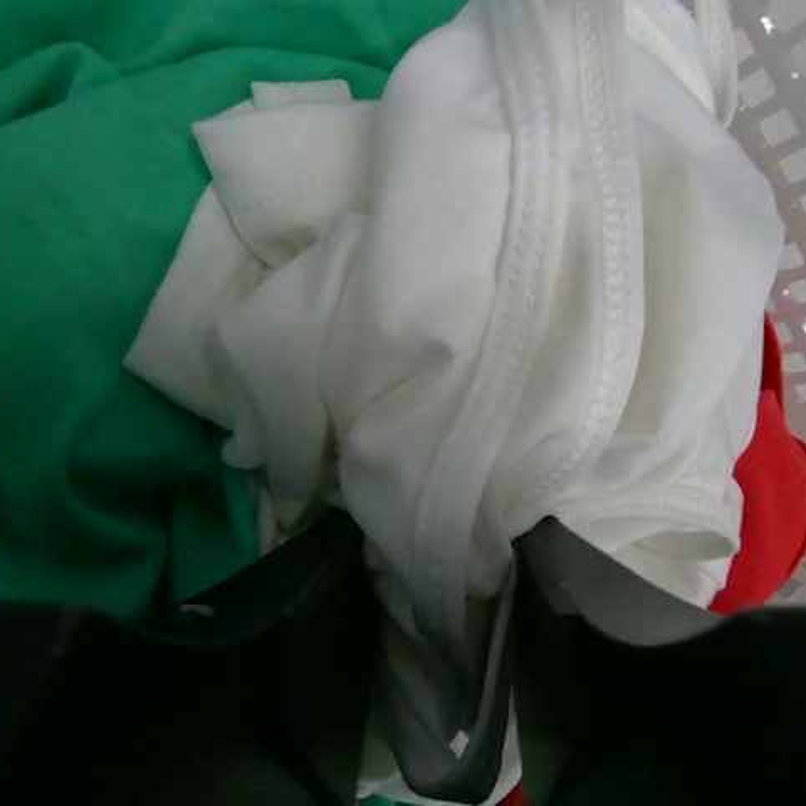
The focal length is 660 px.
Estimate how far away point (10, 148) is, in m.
0.112
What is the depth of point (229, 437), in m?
0.119
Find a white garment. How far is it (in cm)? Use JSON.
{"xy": [502, 326], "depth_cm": 9.7}
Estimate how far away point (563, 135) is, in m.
0.100
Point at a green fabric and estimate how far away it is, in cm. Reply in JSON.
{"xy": [62, 482], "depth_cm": 11.1}
